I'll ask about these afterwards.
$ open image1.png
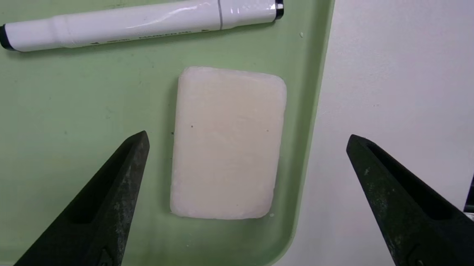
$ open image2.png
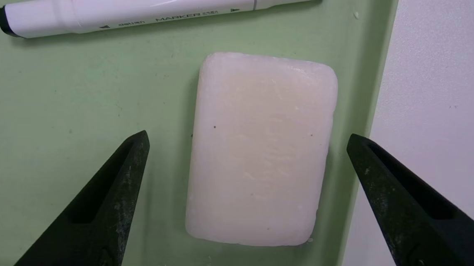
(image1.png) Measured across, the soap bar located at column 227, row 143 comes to 5.9 cm.
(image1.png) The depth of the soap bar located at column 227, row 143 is 14.7 cm.
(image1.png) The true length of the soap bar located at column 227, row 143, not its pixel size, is 8.4 cm.
